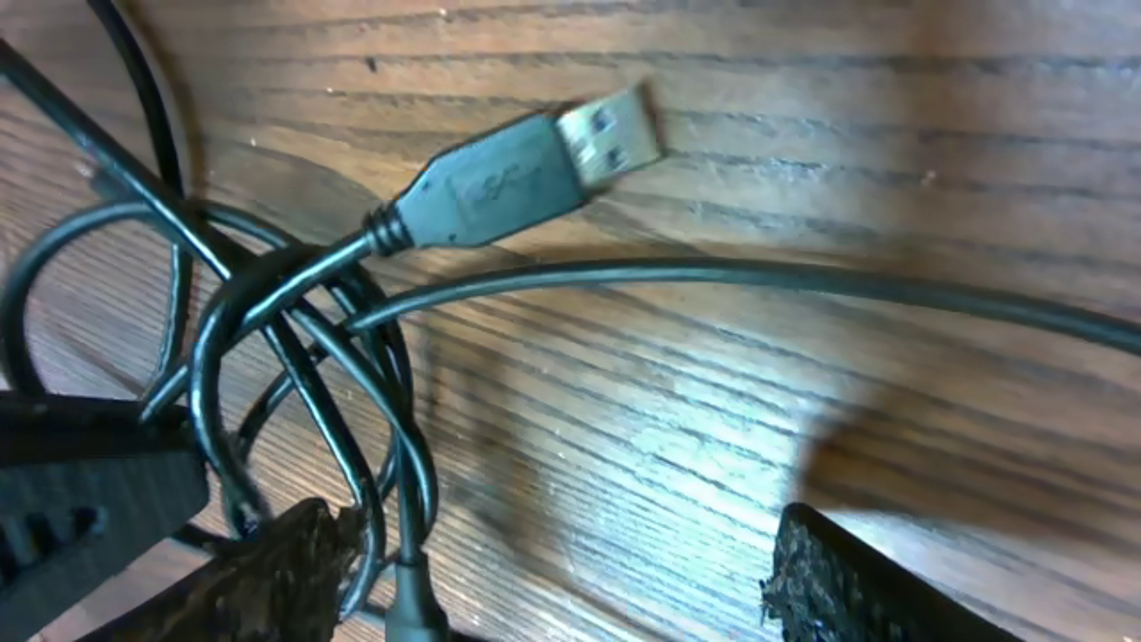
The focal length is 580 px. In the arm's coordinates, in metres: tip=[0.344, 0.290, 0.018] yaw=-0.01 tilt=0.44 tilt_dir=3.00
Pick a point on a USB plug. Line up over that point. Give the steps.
USB plug: at (517, 170)
Where the gripper would land: (619, 450)
Offset right in the image ≈ -0.016 m
Offset up in the image ≈ 0.055 m
Image right, in the arm's axes = (cos(yaw), sin(yaw)) = (cos(-0.01), sin(-0.01)) = (1.000, -0.010)
Image up, in the arm's axes = (-sin(yaw), cos(yaw)) = (0.010, 1.000)
Move = offset right × image right + offset up × image up = -0.016 × (1.000, -0.010) + 0.055 × (0.010, 1.000) = (-0.015, 0.055) m
Target = tip + move = (0.344, 0.290) + (-0.015, 0.055) = (0.329, 0.345) m
Distance to move = √((-0.015)² + 0.055²) = 0.057 m
Lined up before the move (within 0.02 m)? 0.057 ≥ 0.02, so no
